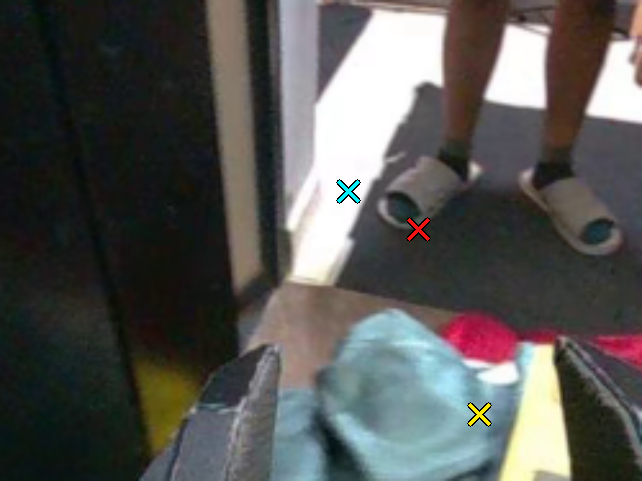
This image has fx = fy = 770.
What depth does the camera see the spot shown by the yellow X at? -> That's 0.20 meters.
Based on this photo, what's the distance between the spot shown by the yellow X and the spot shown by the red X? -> approx 1.16 meters
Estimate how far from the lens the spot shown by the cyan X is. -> Approximately 1.43 meters.
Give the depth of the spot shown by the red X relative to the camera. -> 1.35 meters from the camera.
